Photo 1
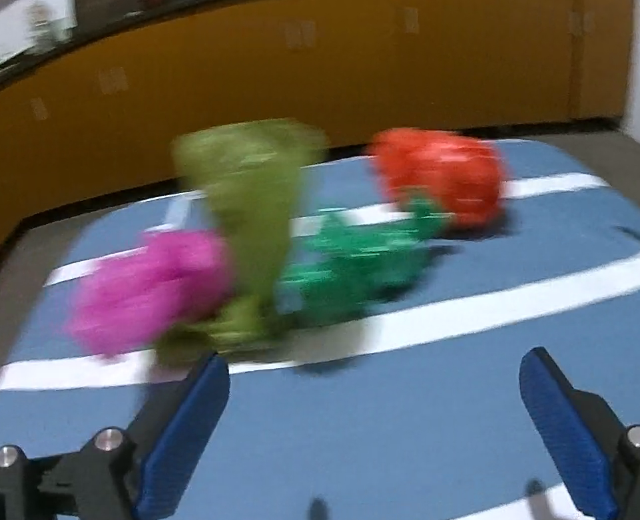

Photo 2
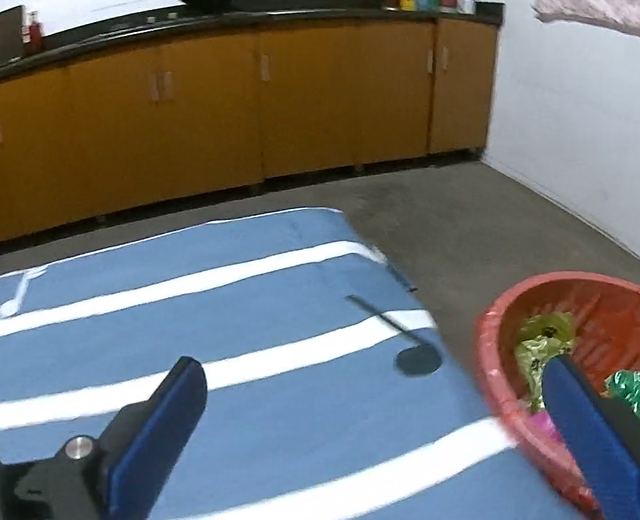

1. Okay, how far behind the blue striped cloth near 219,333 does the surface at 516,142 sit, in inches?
55.1
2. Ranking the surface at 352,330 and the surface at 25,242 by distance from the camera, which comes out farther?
surface at 25,242
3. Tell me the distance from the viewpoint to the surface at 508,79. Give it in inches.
66.0
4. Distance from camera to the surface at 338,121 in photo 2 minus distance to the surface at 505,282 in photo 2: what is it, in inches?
19.4
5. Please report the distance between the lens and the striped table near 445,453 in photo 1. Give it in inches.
6.5
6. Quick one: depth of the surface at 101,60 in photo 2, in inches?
48.2
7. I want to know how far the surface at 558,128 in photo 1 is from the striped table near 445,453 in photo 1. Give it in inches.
77.2
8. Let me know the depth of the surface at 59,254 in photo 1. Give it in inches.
56.9
